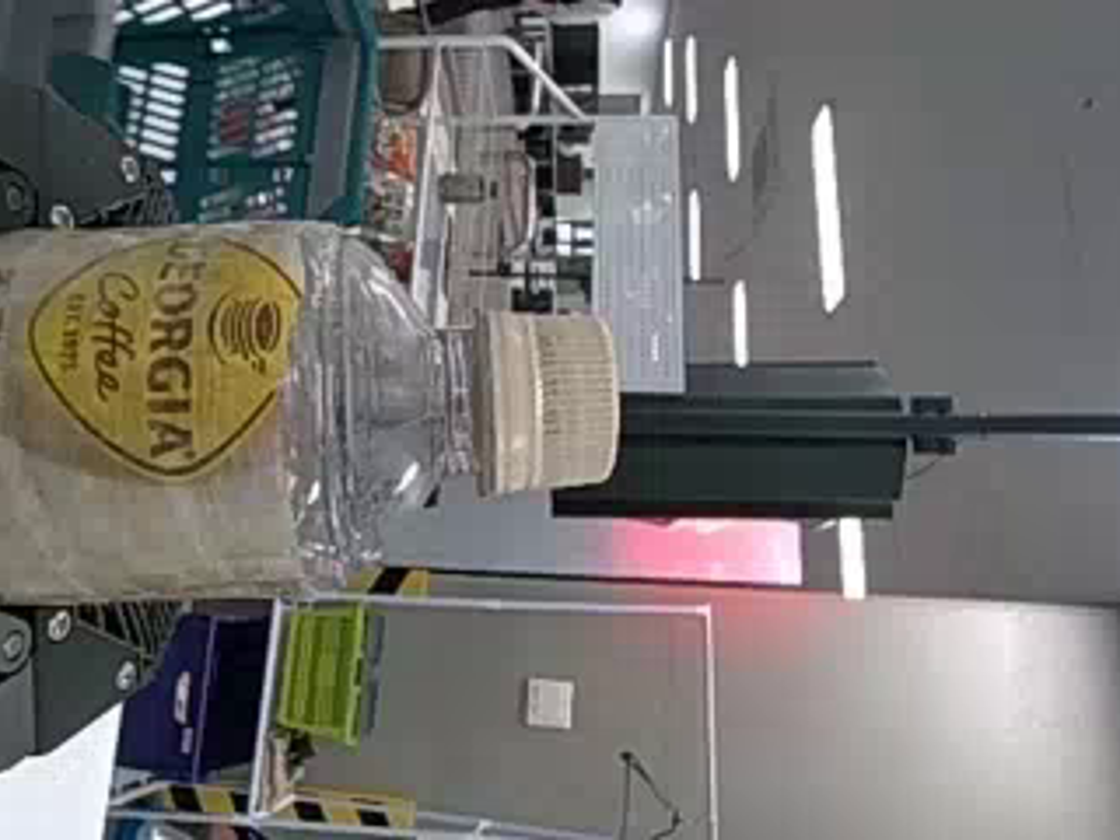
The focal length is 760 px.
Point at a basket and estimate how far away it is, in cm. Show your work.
Location: (330, 649)
Opposite edges: (285, 667), (372, 677)
Size in the image = √((372 − 285)² + (677 − 667)²) = 88 px
Real size ≈ 22.4 cm
Distance = focal length × real size / size in the image = 760 × 22.4 / 88 = 193.5 cm
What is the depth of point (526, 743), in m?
2.104
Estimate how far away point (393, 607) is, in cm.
226.2
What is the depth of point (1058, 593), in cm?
230.8
